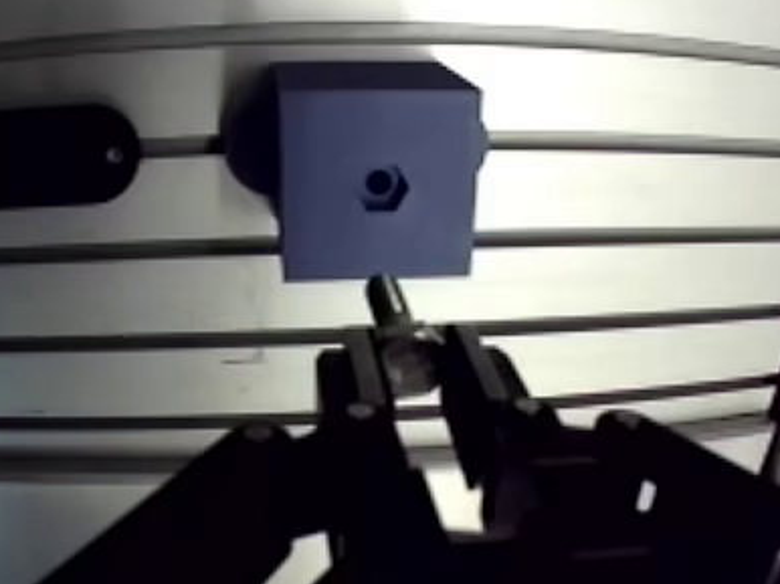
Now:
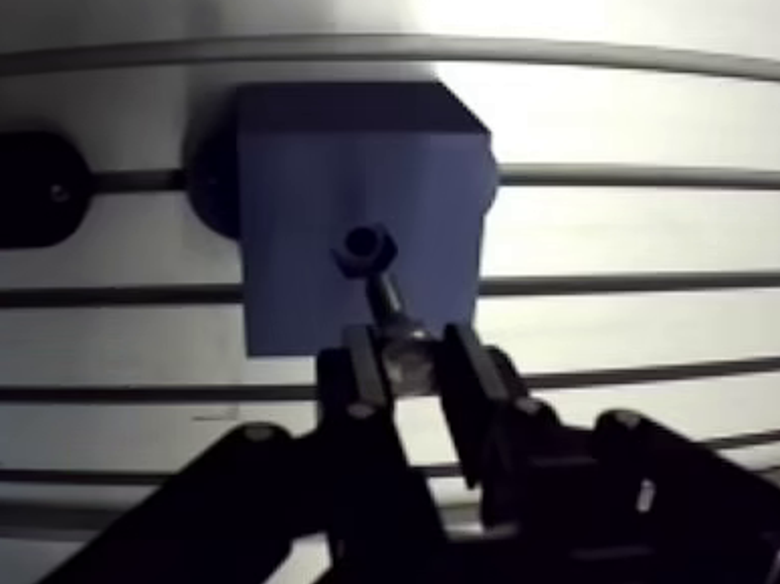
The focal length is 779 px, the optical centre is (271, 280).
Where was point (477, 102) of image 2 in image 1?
[472, 76]
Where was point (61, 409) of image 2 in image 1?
[103, 357]
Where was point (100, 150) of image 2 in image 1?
[147, 120]
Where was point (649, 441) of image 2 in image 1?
on the gripper
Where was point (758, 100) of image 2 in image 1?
[710, 76]
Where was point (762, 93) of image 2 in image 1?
[714, 71]
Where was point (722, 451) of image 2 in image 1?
[696, 398]
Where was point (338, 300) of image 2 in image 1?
[360, 232]
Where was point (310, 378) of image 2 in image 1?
[327, 324]
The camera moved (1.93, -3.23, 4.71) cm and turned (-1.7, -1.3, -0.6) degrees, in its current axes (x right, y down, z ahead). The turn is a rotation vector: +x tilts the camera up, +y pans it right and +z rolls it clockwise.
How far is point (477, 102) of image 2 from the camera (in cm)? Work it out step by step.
Match in image 1: (472, 76)
Lens distortion: too large to triangulate
Depth ≈ 28.3 cm
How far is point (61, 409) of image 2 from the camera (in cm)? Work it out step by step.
Match in image 1: (103, 357)
Lens distortion: too large to triangulate
Depth ≈ 34.7 cm
